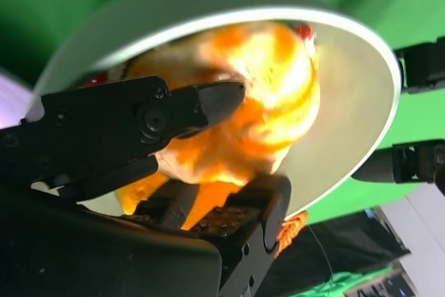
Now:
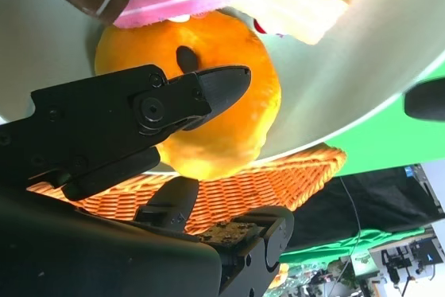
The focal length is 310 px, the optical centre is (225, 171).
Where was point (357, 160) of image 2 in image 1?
[321, 209]
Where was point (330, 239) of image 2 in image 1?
[305, 286]
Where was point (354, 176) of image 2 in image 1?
[321, 223]
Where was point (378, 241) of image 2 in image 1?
[350, 283]
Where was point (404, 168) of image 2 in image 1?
[364, 210]
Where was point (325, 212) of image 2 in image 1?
[297, 259]
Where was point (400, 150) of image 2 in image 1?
[357, 196]
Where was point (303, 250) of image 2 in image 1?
out of view
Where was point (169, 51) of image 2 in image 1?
hidden
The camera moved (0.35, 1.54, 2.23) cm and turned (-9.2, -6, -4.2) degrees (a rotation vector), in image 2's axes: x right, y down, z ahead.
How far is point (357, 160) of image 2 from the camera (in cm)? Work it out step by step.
Same point in image 1: (321, 209)
Lens distortion: small
Corrected for the turn = (321, 209) rotated by (9.2, 6, 4.2) degrees = (356, 168)
Shift in y = 168 − 160 = 8 px, too small to triangulate
Depth by eye ≈ 57.7 cm
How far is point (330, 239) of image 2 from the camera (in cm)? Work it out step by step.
Same point in image 1: (305, 286)
Lens distortion: small
Corrected for the turn = (305, 286) rotated by (9.2, 6, 4.2) degrees = (329, 241)
Shift in y = 241 − 239 = 2 px, too small to triangulate
Depth by eye ≈ 88.5 cm
